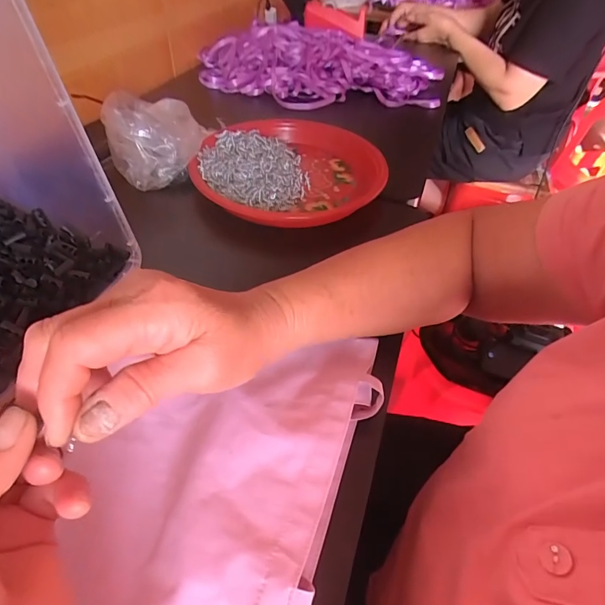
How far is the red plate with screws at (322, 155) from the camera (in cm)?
51.3
